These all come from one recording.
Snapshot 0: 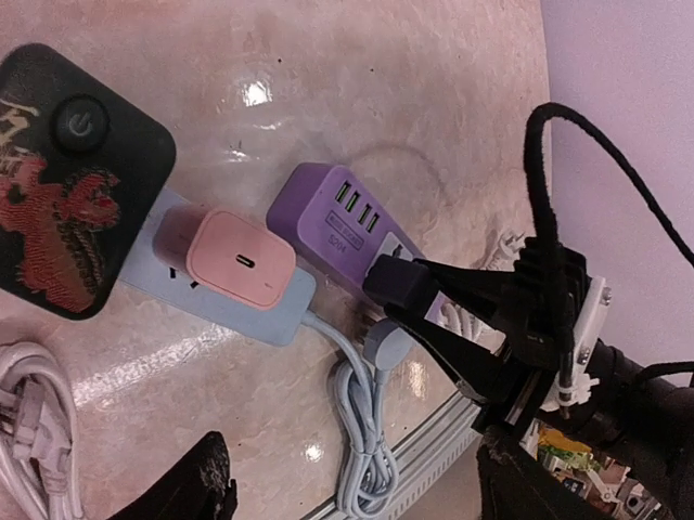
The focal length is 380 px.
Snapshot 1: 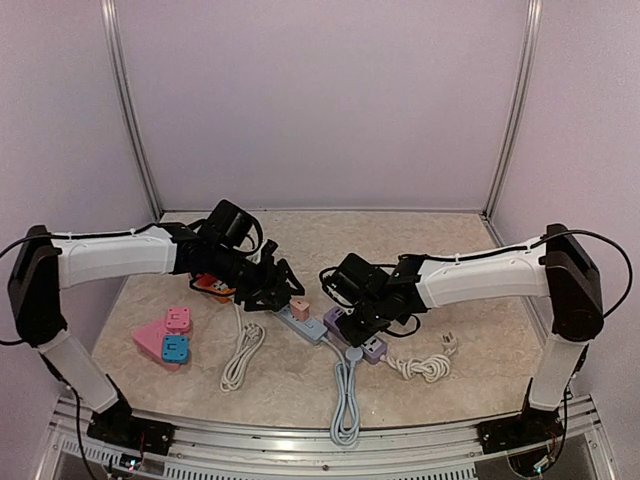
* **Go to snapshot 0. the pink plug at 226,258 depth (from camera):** 12.4 cm
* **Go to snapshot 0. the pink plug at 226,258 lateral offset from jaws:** 4.2 cm to the left
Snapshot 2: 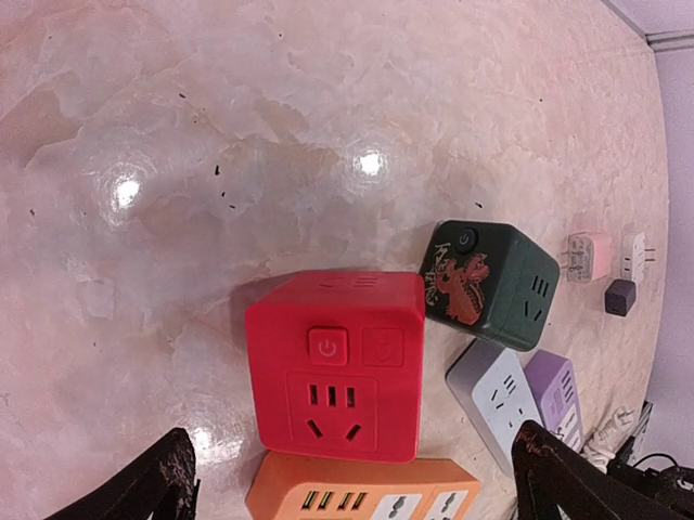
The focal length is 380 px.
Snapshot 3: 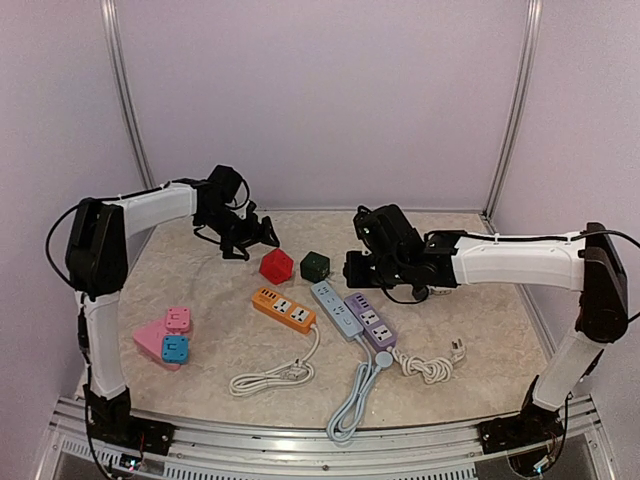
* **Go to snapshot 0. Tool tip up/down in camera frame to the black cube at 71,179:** up
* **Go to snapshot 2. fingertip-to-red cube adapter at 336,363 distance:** 3.1 cm
